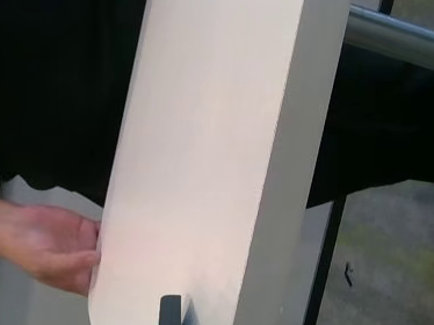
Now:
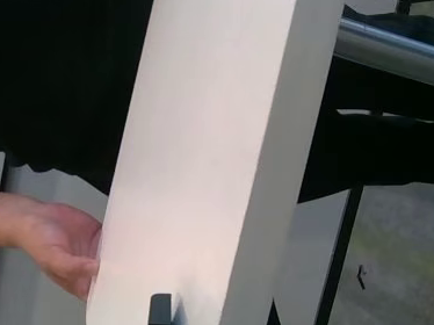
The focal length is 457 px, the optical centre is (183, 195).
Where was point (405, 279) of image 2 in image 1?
[391, 274]
